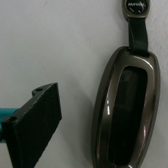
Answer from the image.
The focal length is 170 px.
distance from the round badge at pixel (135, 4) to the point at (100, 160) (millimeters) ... 110
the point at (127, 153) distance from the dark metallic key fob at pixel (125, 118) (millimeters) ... 22
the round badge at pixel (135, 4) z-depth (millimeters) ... 114
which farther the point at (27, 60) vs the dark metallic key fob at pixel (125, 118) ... point at (27, 60)
